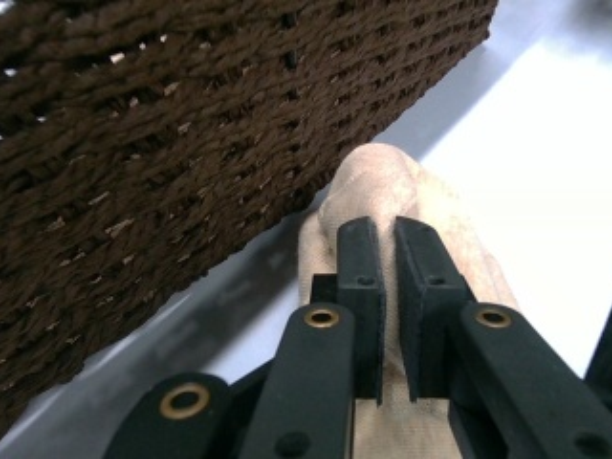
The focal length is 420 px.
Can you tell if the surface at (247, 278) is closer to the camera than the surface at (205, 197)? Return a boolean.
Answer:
False
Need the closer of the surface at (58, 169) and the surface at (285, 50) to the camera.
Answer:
The surface at (58, 169)
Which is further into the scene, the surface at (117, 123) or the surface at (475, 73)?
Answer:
The surface at (475, 73)
